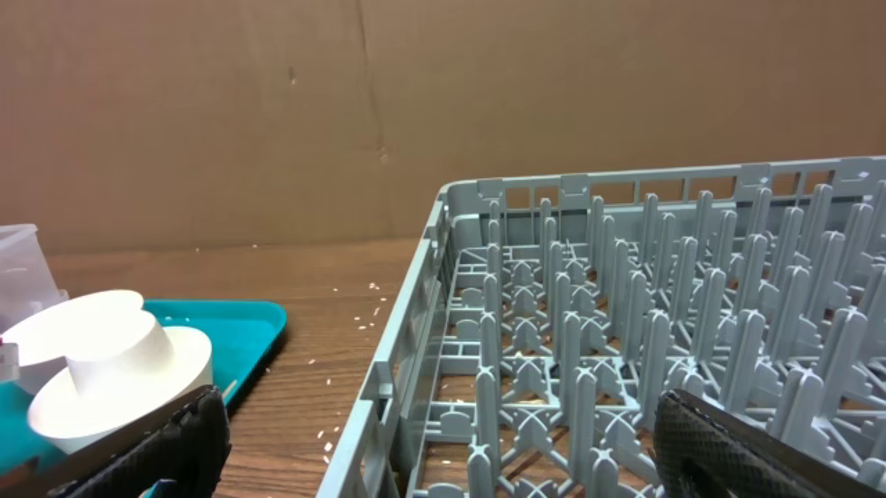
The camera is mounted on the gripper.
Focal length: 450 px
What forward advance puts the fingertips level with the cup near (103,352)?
17.3 centimetres.
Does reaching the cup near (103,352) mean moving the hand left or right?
Left.
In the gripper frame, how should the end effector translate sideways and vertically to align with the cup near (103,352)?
23.0 centimetres left; 12.0 centimetres down.
